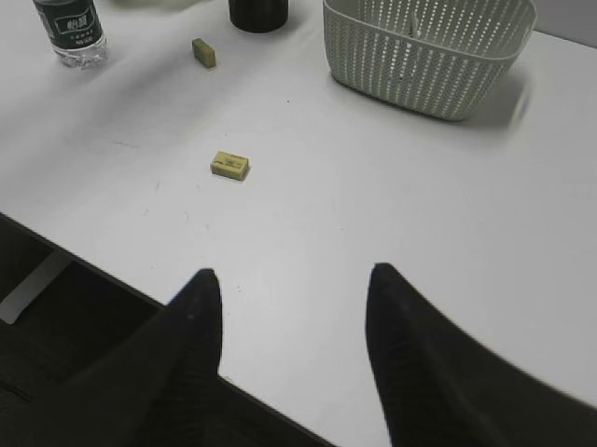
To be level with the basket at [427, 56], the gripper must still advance 35.7 centimetres.
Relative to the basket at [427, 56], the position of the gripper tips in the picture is lower.
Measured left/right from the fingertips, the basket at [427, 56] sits 13.3 centimetres to the right.
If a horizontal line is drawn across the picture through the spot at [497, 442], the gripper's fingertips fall above it.
